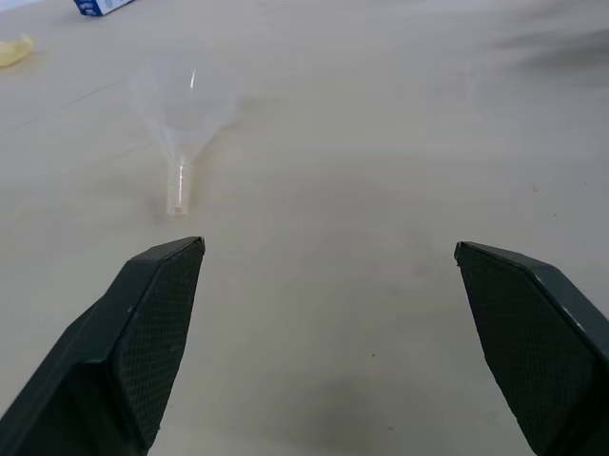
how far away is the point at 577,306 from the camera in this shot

0.064 metres

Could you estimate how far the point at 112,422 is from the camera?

0.061 metres

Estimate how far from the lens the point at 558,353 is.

0.063 metres

